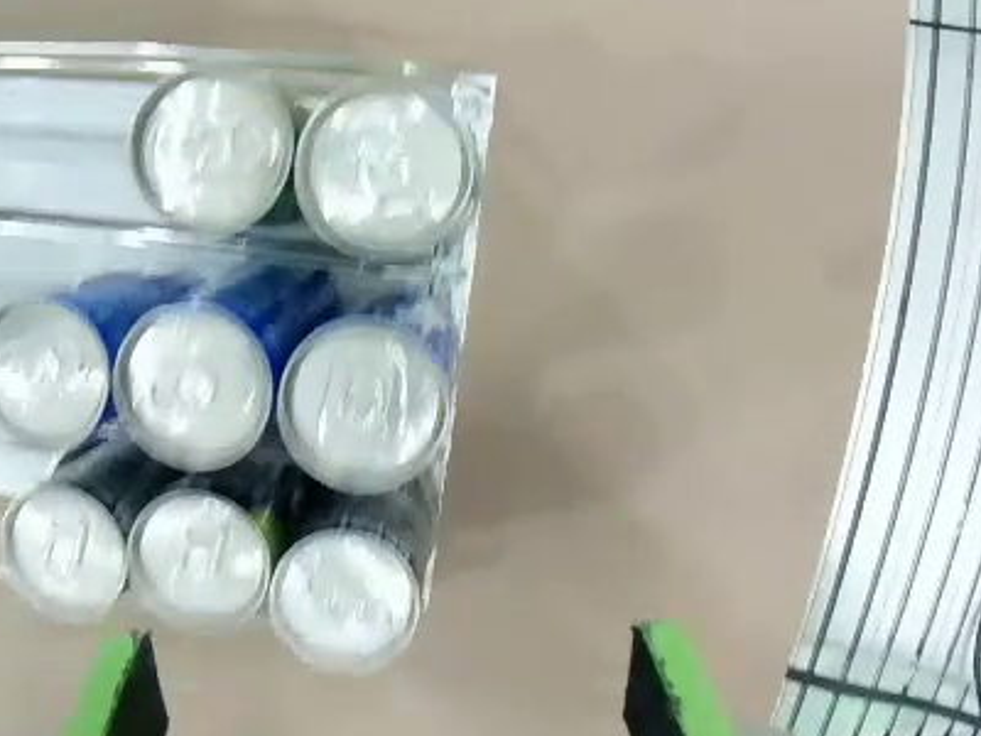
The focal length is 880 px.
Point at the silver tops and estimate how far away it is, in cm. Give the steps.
Location: (197, 376)
Endpoints: (131, 331), (254, 440)
Apparent span = sqrt((254 - 131)^2 + (440 - 331)^2) = 164 px
Real span: about 5.2 cm
Distance = focal length * real span / apparent span = 880 * 5.2 / 164 = 27.9 cm
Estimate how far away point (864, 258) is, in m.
0.375
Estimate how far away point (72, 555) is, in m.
0.304
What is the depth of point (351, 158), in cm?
25.0
